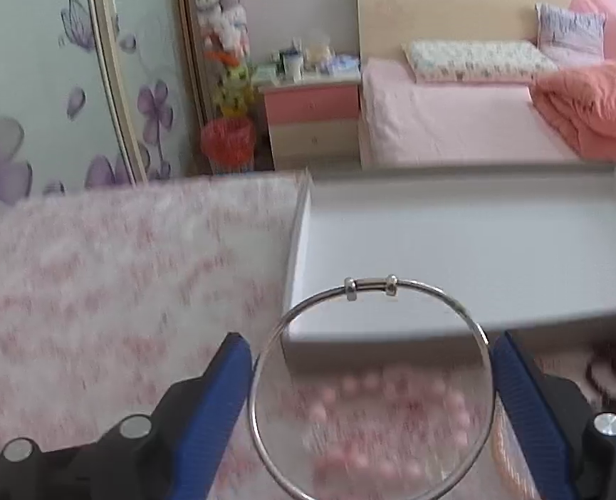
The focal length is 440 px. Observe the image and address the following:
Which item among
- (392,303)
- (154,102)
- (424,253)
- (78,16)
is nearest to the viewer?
(392,303)

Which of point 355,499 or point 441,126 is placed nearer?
point 355,499

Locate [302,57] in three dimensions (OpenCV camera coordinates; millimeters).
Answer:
(-49, -929, 1982)

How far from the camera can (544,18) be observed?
171.7 centimetres

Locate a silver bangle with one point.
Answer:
(372, 397)

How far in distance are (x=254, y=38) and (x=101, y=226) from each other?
1944 mm

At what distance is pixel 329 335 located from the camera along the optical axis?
23.4 cm

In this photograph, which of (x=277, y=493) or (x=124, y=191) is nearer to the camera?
(x=277, y=493)

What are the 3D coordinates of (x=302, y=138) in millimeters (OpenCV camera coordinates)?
(-33, -521, 2014)

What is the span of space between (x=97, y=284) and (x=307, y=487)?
0.255m

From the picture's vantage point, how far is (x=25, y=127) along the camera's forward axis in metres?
0.964

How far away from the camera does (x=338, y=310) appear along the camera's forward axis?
0.966 feet

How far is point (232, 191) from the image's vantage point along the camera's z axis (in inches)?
18.03

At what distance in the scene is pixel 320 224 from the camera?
38.1cm

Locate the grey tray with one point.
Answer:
(518, 323)

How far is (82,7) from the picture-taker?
3.766 feet

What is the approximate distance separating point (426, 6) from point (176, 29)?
1.240 m

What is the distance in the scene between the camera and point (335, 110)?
1920 mm

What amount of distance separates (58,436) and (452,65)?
5.928ft
